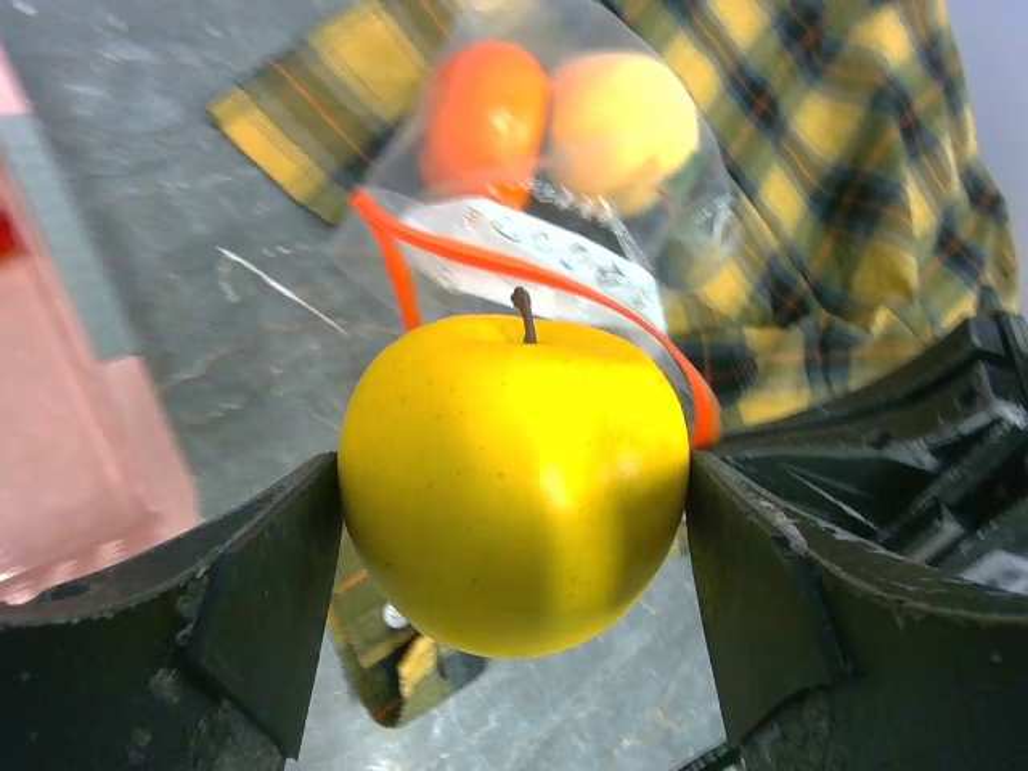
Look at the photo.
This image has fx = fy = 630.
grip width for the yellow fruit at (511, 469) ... 7.0 cm
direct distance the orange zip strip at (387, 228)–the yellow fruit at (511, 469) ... 14.6 cm
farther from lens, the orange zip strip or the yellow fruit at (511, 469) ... the orange zip strip
